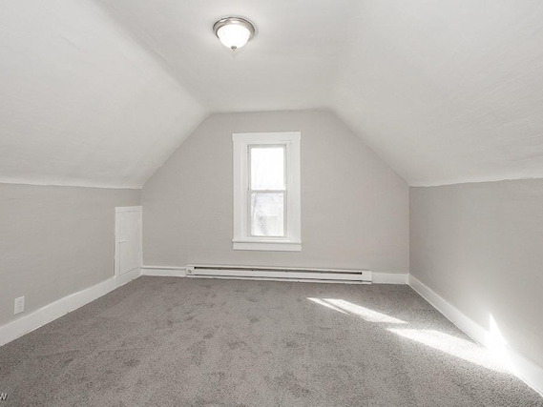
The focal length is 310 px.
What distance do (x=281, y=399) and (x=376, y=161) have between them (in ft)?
10.6

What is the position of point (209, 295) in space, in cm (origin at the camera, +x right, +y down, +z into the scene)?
(-72, 108, 356)

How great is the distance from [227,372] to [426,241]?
2.67m

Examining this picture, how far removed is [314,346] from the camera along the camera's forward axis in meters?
2.40

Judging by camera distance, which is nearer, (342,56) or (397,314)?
(342,56)

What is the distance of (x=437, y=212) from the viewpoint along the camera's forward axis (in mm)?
3308

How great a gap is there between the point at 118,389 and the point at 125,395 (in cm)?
8

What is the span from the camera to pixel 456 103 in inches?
78.3

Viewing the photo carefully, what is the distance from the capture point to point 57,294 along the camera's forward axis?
289 centimetres

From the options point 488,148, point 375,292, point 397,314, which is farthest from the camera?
point 375,292

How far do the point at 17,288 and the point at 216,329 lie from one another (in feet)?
5.48

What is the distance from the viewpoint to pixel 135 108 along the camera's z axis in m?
2.91

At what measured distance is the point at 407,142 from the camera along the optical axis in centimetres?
305

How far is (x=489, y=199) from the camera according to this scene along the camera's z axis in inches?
95.5

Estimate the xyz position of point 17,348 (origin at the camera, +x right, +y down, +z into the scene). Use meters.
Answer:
(-1.92, 1.10, 2.26)

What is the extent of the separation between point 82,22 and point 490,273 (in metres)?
3.31

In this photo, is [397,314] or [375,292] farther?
[375,292]

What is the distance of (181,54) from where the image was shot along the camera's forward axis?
257 cm

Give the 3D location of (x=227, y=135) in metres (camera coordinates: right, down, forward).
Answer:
(-0.63, -0.96, 4.37)

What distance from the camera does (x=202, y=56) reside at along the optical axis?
104 inches

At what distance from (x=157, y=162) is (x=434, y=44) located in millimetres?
3582

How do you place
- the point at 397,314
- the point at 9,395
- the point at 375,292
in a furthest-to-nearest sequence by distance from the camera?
1. the point at 375,292
2. the point at 397,314
3. the point at 9,395

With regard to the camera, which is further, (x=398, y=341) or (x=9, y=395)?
(x=398, y=341)
